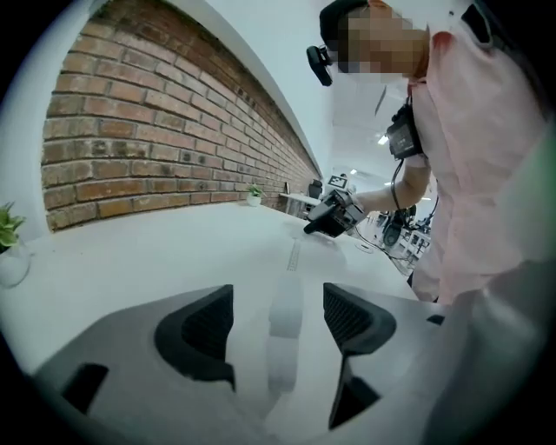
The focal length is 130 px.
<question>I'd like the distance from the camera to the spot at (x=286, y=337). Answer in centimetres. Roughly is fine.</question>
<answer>10</answer>
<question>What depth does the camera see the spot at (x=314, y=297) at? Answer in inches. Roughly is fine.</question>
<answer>6</answer>
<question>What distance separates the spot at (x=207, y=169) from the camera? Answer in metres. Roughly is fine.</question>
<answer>0.55</answer>
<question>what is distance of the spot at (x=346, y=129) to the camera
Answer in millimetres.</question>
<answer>3026</answer>
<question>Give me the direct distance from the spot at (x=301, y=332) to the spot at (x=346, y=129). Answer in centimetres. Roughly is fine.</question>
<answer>443</answer>
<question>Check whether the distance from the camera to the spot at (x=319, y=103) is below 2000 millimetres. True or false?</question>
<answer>True</answer>
